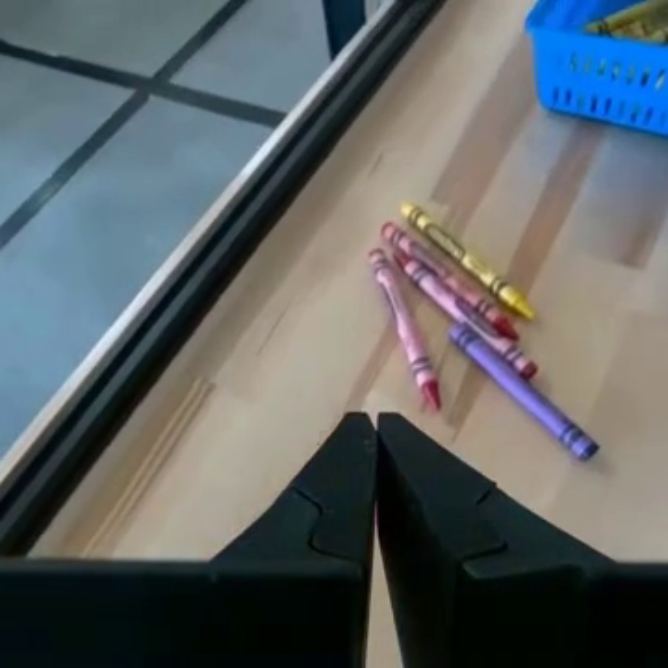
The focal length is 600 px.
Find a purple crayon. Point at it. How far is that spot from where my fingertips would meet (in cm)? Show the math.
Where the fingertips would meet: at (379, 444), depth ≈ 11.0 cm
Purple crayon: at (565, 429), depth ≈ 24.1 cm
Forward = object depth − fingertip depth = 24.1 − 11.0 = 13.1 cm
Right of the fingertips ≈ 8.7 cm
Down from the fingertips ≈ 1.7 cm
Total distance = √(forward² + right² + down²) = √(13.1² + 8.7² + 1.7²) = 15.8 cm
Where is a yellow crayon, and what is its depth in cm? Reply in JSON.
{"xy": [501, 290], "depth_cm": 28.2}
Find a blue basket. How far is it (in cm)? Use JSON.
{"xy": [659, 89], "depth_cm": 29.6}
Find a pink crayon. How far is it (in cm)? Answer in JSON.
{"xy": [403, 321], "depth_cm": 28.2}
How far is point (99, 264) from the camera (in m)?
1.575
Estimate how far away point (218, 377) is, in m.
0.290
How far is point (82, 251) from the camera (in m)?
1.610
